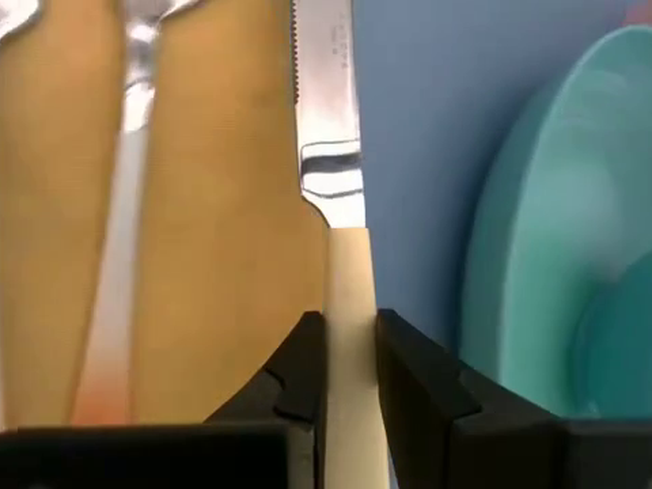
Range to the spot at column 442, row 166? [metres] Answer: 0.169 m
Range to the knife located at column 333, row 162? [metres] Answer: 0.106 m
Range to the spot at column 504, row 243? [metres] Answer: 0.155 m
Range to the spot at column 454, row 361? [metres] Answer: 0.077 m
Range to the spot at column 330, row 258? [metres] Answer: 0.102 m
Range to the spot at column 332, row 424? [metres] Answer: 0.092 m
